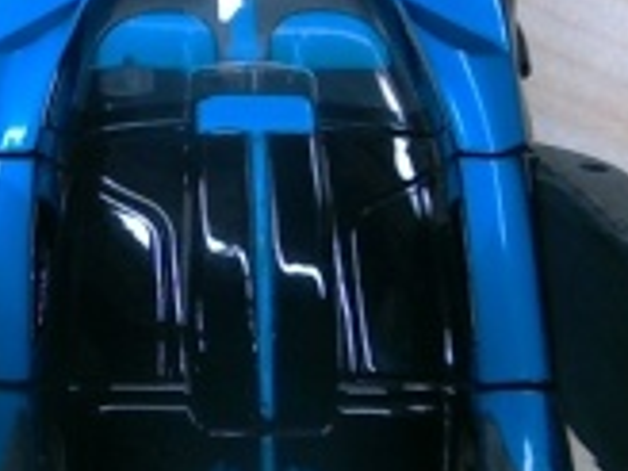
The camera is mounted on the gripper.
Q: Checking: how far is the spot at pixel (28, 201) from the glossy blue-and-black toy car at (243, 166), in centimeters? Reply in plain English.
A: Taking depth into account, the spot at pixel (28, 201) and the glossy blue-and-black toy car at (243, 166) are 2.1 cm apart.
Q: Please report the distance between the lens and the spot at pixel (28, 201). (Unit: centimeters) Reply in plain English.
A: Seen from the camera, the spot at pixel (28, 201) lies at a depth of 7.5 cm.
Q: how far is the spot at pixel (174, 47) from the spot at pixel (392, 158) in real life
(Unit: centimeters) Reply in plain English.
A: In the real scene, the spot at pixel (392, 158) and the spot at pixel (174, 47) are separated by 2.3 cm, point to point.
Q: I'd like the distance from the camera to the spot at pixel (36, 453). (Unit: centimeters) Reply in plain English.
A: In camera coordinates, the spot at pixel (36, 453) has a depth of 7.1 cm.
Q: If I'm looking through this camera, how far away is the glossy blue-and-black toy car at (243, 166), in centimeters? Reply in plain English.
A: From the lens, the glossy blue-and-black toy car at (243, 166) is about 7.2 cm away.
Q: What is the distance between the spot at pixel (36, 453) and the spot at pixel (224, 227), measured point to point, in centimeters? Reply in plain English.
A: Going straight from the spot at pixel (36, 453) to the spot at pixel (224, 227) covers 2.5 cm.
